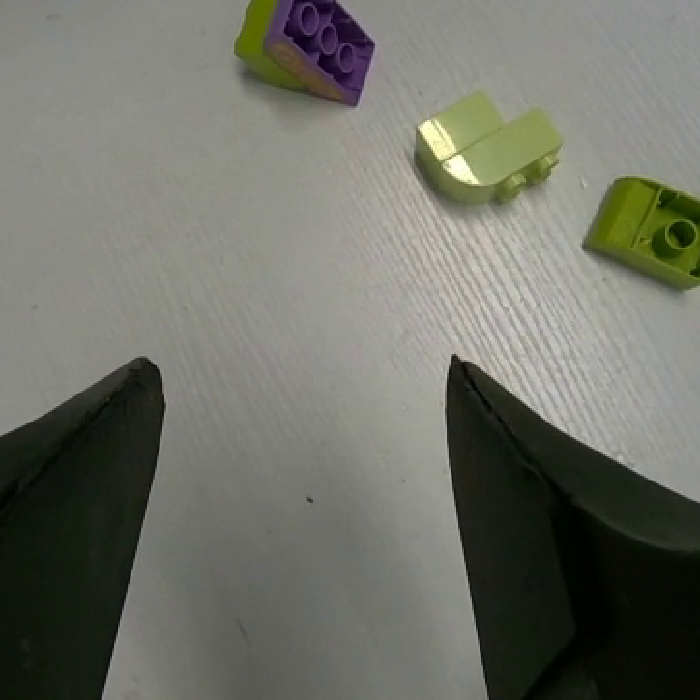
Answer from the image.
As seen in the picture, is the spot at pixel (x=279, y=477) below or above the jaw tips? Below.
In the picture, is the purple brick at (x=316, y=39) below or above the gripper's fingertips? Above.
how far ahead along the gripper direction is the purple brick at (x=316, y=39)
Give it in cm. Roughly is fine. 20 cm forward.
